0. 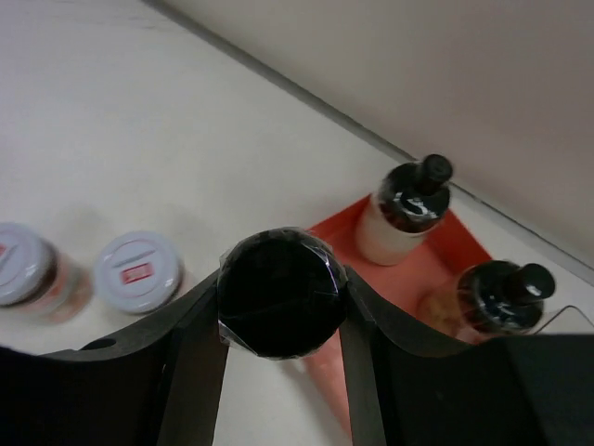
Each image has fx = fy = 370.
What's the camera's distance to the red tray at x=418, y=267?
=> 38.8 cm
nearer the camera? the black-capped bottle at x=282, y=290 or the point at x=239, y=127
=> the black-capped bottle at x=282, y=290
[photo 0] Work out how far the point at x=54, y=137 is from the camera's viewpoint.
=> 41.8 cm
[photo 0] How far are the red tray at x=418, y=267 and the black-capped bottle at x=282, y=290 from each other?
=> 30.6 cm
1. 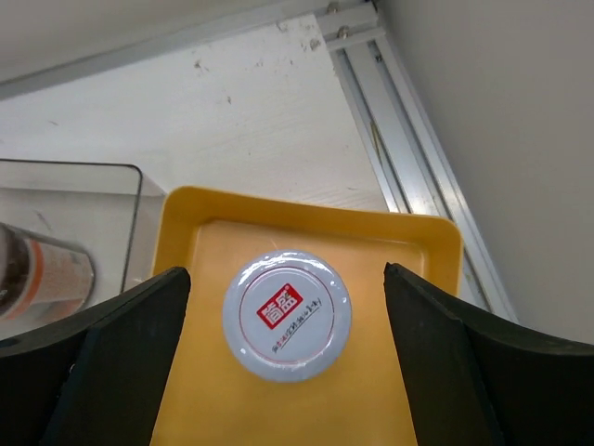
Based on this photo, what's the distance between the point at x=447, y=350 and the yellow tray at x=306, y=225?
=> 17.8 cm
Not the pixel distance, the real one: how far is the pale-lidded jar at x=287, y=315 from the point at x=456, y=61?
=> 24.4 cm
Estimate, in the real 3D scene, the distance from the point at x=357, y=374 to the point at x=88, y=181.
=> 23.9 cm
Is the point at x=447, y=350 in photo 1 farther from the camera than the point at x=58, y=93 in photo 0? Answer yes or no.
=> no
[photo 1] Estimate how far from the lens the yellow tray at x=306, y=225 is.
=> 26.1 cm
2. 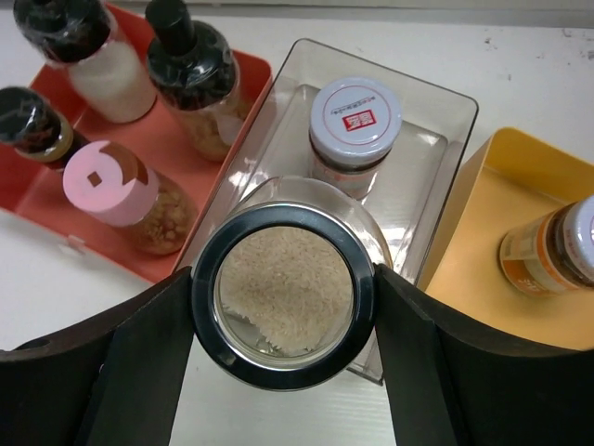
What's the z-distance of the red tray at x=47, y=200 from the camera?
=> 33.0 cm
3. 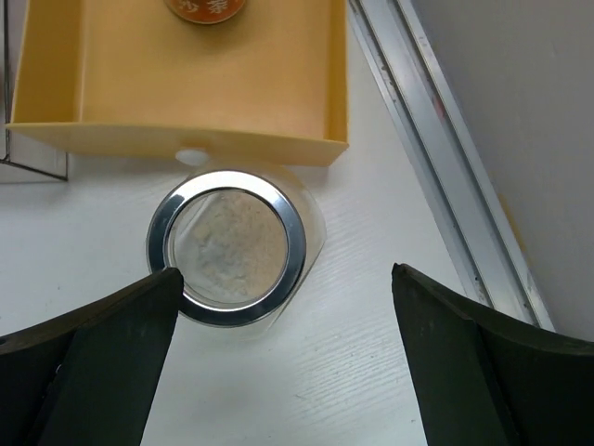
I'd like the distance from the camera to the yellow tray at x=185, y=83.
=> 25.9 cm
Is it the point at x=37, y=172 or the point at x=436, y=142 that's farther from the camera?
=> the point at x=436, y=142
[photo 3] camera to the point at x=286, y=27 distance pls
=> 26.7 cm
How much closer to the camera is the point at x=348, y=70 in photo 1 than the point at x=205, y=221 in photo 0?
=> 7.0 cm
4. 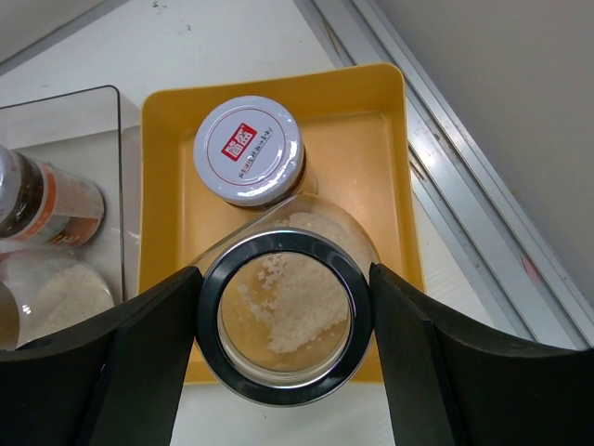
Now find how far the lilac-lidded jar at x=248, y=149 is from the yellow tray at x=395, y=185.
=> 12.7 cm
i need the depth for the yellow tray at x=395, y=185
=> 27.6 cm
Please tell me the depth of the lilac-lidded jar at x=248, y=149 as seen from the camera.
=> 19.7 cm
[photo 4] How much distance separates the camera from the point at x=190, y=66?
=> 32.5 cm
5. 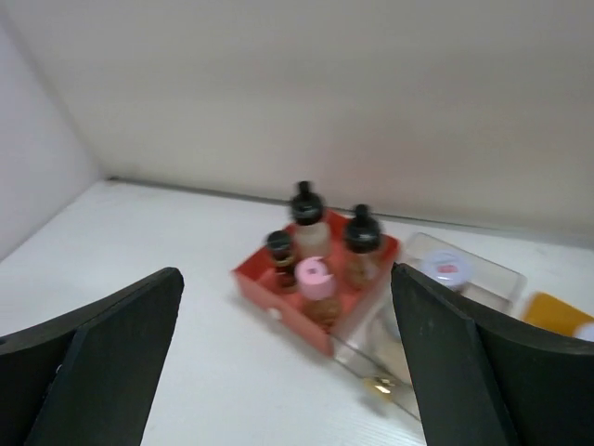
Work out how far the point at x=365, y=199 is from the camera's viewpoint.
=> 69.4 cm
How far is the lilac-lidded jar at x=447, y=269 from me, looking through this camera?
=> 45.3 cm
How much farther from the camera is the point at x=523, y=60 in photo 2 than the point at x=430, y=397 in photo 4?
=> 28.0 cm
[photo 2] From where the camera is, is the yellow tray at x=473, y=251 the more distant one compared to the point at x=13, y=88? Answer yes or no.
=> yes
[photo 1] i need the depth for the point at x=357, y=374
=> 25.0 cm
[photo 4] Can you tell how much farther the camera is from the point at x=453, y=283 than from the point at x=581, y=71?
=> 6.6 cm
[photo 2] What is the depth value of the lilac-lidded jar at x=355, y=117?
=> 24.1 cm
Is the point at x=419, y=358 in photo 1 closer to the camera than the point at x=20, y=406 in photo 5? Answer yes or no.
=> no
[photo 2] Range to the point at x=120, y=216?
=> 23.0 cm
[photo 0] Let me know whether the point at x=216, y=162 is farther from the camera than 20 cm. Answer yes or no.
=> yes
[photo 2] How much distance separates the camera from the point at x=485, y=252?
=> 31.1 cm
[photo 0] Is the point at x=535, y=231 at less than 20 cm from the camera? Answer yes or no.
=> no
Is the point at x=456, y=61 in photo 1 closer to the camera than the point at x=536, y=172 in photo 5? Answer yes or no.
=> yes
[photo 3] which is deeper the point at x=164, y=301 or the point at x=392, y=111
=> the point at x=392, y=111
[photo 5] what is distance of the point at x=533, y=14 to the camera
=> 42.1 cm
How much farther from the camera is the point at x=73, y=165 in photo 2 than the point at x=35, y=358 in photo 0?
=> 18.1 cm
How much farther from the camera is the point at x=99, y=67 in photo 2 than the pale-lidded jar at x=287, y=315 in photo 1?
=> 11.0 cm
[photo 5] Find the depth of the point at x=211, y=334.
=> 54.8 cm
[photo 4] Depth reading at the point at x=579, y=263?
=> 25.7 cm
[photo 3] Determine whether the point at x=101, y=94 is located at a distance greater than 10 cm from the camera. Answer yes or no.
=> yes
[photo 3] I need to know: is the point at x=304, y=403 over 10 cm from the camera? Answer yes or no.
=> yes
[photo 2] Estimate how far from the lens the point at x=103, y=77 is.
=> 28.8 cm
